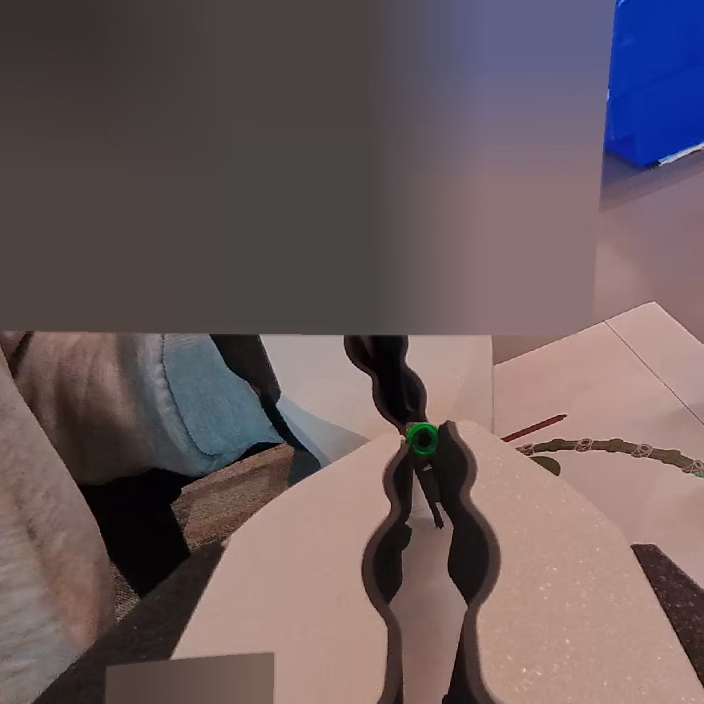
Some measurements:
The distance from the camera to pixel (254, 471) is 71.3 inches.
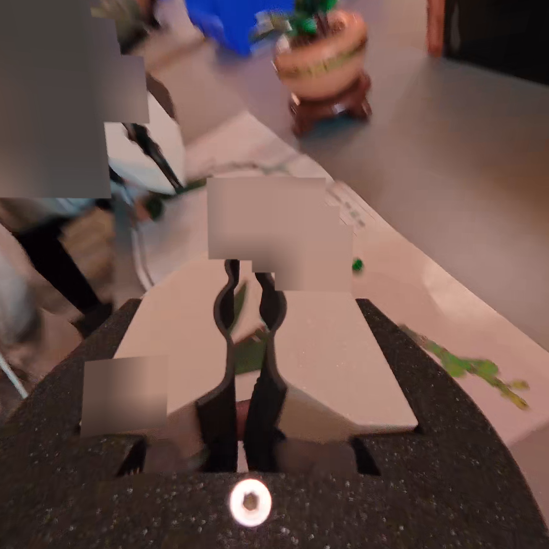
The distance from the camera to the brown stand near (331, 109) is 11.9 inches.
